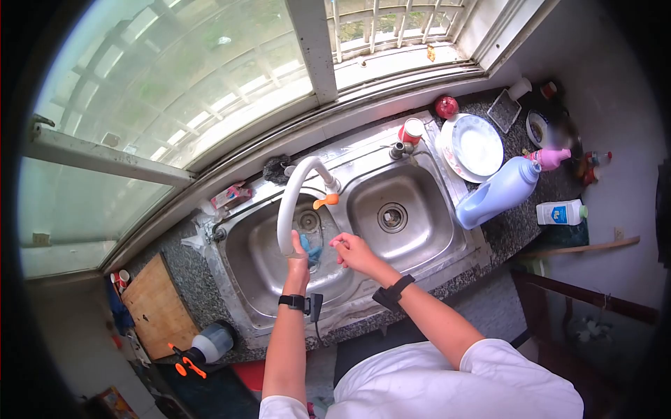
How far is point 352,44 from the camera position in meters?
0.52

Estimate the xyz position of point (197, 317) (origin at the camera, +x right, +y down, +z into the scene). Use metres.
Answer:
(-0.572, 0.395, 0.609)

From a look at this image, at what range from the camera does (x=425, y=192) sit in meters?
0.71

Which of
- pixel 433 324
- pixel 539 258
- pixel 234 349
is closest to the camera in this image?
pixel 433 324

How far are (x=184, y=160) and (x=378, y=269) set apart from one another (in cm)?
69.2

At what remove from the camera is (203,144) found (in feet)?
1.85

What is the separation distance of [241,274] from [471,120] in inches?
36.45

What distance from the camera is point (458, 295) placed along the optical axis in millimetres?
1323

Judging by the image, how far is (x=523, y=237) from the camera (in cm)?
57.5

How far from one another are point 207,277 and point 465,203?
854mm

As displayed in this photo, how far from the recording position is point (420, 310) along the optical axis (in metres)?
0.37

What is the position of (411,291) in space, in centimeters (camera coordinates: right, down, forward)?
(13.0, 15.4, 39.8)

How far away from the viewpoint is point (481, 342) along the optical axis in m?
0.26

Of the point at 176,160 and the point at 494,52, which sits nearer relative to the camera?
the point at 494,52

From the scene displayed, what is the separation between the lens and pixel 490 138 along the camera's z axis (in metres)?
0.55

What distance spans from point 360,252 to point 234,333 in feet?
1.87

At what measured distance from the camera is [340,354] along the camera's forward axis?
2.083ft

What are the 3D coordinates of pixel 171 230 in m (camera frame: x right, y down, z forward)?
(-0.668, 0.062, 0.618)

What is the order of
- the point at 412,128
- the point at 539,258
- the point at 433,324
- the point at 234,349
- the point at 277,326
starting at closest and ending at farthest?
the point at 433,324 → the point at 277,326 → the point at 412,128 → the point at 234,349 → the point at 539,258

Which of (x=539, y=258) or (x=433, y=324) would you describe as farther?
(x=539, y=258)

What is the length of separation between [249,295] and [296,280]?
0.959 ft

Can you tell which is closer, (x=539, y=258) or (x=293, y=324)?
(x=293, y=324)

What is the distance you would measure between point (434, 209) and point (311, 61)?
60.5 centimetres
